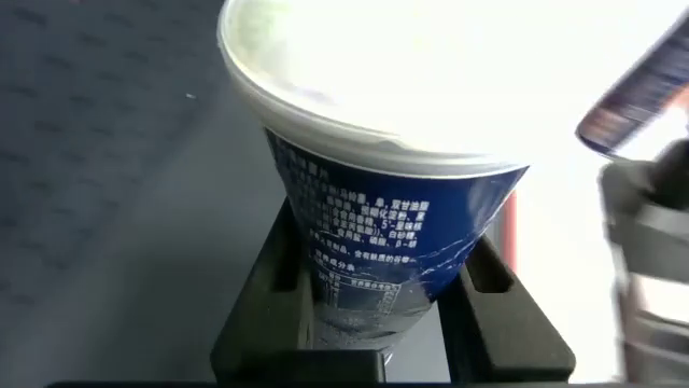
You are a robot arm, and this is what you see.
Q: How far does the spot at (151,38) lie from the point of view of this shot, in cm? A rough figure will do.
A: The range from the camera to the spot at (151,38) is 26 cm.
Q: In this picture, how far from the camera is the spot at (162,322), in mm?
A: The depth of the spot at (162,322) is 219 mm.
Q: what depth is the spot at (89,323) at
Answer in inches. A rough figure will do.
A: In this image, the depth of the spot at (89,323) is roughly 8 in.
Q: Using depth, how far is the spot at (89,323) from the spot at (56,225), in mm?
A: The real-world distance between the spot at (89,323) and the spot at (56,225) is approximately 64 mm.
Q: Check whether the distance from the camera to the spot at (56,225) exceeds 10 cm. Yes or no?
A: yes
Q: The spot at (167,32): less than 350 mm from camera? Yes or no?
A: yes
